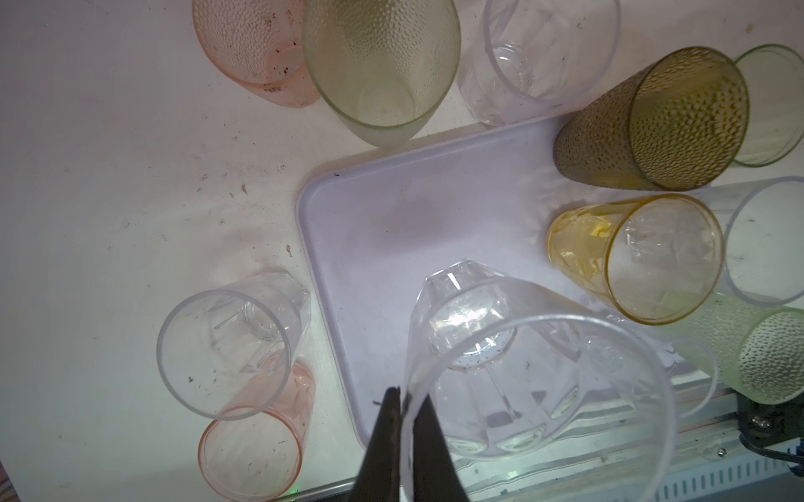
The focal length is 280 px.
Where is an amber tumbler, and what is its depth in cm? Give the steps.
Pixel: (615, 154)
Opposite edges: (624, 81), (692, 188)
Size in pixels = sqrt((692 - 624)^2 + (188 - 81)^2) = 127 px
Actual size: about 7.5 cm
Depth = focal length * actual size / size in pixels = 280 * 7.5 / 127 = 16.5 cm
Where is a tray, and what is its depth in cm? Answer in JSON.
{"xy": [467, 197], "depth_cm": 26.2}
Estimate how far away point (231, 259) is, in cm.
25.9
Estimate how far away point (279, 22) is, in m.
0.215
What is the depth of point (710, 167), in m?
0.176
